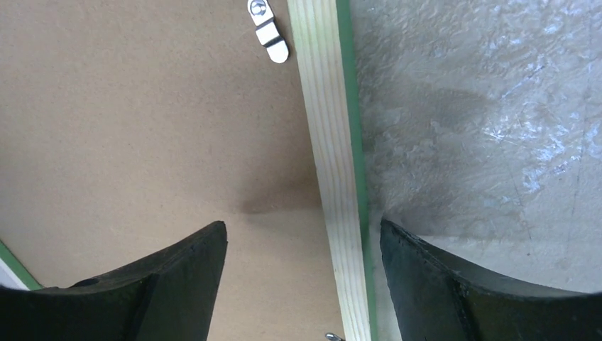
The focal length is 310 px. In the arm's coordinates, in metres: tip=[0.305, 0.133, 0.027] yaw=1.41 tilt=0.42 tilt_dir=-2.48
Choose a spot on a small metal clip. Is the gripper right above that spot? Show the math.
Small metal clip: pixel (272, 42)
Spot straight below the gripper: (304, 216)
Offset right in the picture ≈ -0.012 m
Offset up in the picture ≈ 0.081 m
Picture right, in the arm's axes = (cos(yaw), sin(yaw)) = (cos(1.41), sin(1.41)) = (0.160, 0.987)
Picture up, in the arm's axes = (-sin(yaw), cos(yaw)) = (-0.987, 0.160)
Move = offset right × picture right + offset up × picture up = -0.012 × (0.160, 0.987) + 0.081 × (-0.987, 0.160) = (-0.082, 0.001) m
Target = tip + move = (0.305, 0.133) + (-0.082, 0.001) = (0.223, 0.134) m
Distance to move = √((-0.082)² + 0.001²) = 0.082 m
Lined up (within 0.02 m)? 0.082 ≥ 0.02, so no
